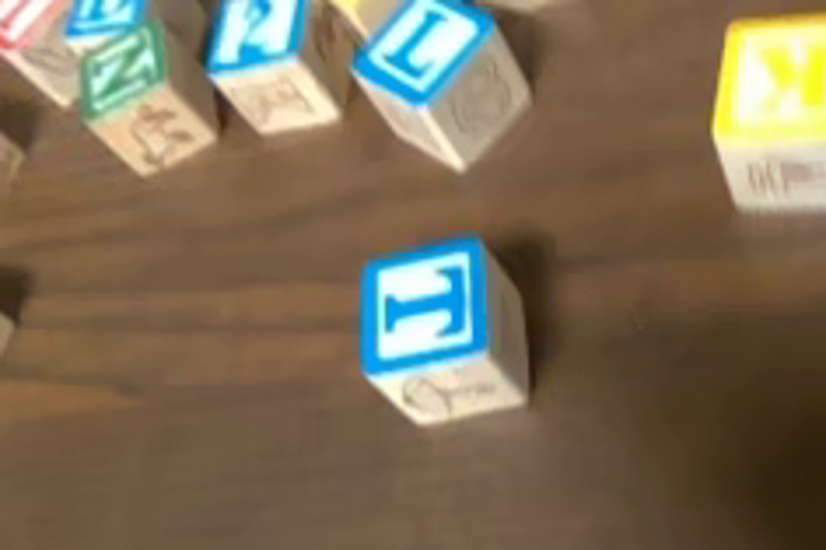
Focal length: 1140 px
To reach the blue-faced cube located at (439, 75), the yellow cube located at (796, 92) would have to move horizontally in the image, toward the left.
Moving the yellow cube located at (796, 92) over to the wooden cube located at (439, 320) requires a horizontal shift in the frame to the left.
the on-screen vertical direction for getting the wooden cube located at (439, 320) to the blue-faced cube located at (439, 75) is up
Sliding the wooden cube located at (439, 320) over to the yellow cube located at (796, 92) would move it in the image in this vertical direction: up.
